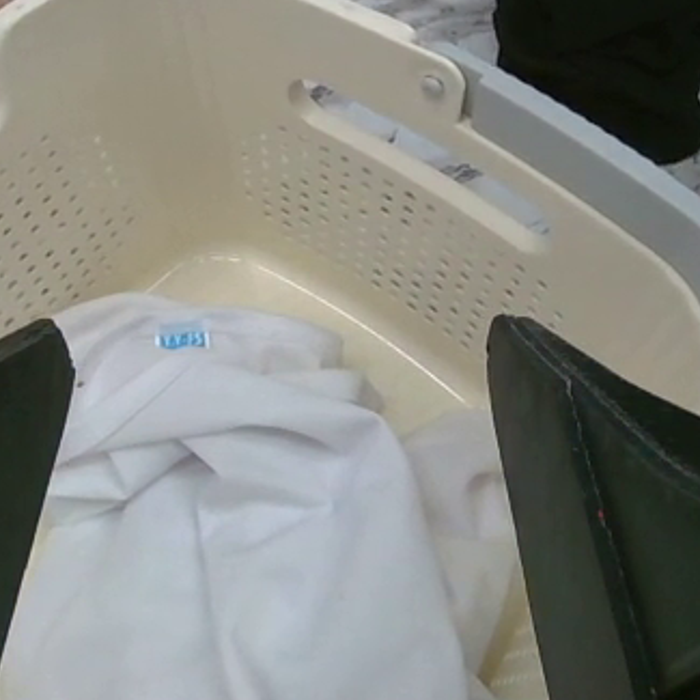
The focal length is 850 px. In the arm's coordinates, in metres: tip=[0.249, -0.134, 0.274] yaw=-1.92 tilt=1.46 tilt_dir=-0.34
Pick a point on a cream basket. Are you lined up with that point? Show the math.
Cream basket: pixel (149, 149)
Going straight down, the gripper lands at: (305, 577)
Error right in the picture ≈ -0.069 m
Error up in the picture ≈ 0.171 m
Picture right, in the arm's axes = (cos(yaw), sin(yaw)) = (cos(-1.92), sin(-1.92)) = (-0.342, -0.940)
Picture up, in the arm's axes = (-sin(yaw), cos(yaw)) = (0.940, -0.342)
Move = error right × picture right + error up × picture up = -0.069 × (-0.342, -0.940) + 0.171 × (0.940, -0.342) = (0.184, 0.006) m
New position = tip + move = (0.249, -0.134) + (0.184, 0.006) = (0.433, -0.128) m
Distance to move = √(0.184² + 0.006²) = 0.184 m
Lined up (within 0.02 m)? 0.184 ≥ 0.02, so no
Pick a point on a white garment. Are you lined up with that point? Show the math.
White garment: pixel (235, 576)
Going straight down, the gripper lands at: (305, 577)
Error right in the picture ≈ -0.027 m
Error up in the picture ≈ 0.001 m
Picture right, in the arm's axes = (cos(yaw), sin(yaw)) = (cos(-1.92), sin(-1.92)) = (-0.342, -0.940)
Picture up, in the arm's axes = (-sin(yaw), cos(yaw)) = (0.940, -0.342)
Move = error right × picture right + error up × picture up = -0.027 × (-0.342, -0.940) + 0.001 × (0.940, -0.342) = (0.010, 0.025) m
New position = tip + move = (0.249, -0.134) + (0.010, 0.025) = (0.259, -0.109) m
Distance to move = √(0.010² + 0.025²) = 0.027 m
Lined up (within 0.02 m)? 0.027 ≥ 0.02, so no
